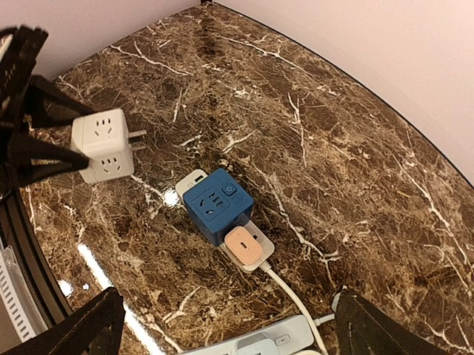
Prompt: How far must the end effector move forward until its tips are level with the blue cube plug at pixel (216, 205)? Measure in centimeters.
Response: approx. 17.1 centimeters

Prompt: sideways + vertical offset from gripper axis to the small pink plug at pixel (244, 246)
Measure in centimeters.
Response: right: 1.4 centimeters and down: 9.6 centimeters

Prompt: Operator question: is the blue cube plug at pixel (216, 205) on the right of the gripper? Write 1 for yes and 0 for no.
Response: 0

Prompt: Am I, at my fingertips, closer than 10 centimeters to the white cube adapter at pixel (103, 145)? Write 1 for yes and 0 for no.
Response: 0

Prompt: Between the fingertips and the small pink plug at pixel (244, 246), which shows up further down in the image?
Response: the fingertips

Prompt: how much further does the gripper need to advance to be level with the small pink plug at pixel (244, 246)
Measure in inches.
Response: approx. 5.8 inches

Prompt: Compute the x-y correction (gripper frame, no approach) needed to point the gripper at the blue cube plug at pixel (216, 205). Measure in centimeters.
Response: left: 1.5 centimeters and down: 5.6 centimeters

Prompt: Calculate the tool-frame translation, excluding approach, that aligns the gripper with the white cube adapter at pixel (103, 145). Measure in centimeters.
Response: left: 12.0 centimeters and up: 2.1 centimeters

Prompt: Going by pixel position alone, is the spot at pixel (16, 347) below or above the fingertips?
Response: below

